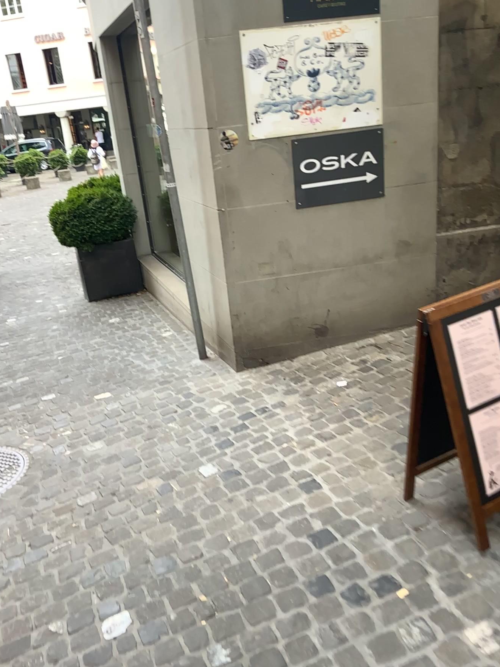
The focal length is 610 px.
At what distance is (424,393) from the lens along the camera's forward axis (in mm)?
2199

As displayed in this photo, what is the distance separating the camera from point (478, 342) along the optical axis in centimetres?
204

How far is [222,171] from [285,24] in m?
0.86

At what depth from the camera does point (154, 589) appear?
2154mm

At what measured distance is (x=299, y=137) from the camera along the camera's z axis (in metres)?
3.54

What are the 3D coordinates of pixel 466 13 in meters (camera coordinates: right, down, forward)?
(1.27, -1.87, 3.55)

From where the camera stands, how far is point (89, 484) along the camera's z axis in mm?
2931

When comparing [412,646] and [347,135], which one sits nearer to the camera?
[412,646]

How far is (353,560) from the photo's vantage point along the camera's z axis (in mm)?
2137

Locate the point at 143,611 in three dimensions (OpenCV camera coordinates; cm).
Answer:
(-36, 94, 206)

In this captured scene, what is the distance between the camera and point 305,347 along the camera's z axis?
158 inches

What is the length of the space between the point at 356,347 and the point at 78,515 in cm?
206

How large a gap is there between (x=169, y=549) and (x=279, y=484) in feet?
1.87

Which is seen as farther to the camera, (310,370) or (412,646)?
(310,370)

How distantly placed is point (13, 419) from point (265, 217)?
6.68ft

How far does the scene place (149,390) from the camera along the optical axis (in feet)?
12.8

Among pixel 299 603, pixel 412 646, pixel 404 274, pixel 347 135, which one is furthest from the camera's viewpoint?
pixel 404 274

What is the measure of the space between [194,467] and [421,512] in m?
1.10

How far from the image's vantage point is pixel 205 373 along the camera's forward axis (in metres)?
4.03

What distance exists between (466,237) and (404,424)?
1631mm

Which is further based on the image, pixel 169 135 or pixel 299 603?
pixel 169 135

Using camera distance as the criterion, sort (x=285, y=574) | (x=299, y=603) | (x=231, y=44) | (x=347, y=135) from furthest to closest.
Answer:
(x=347, y=135) > (x=231, y=44) > (x=285, y=574) > (x=299, y=603)

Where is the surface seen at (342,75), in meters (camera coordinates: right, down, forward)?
(0.53, -1.47, 3.46)
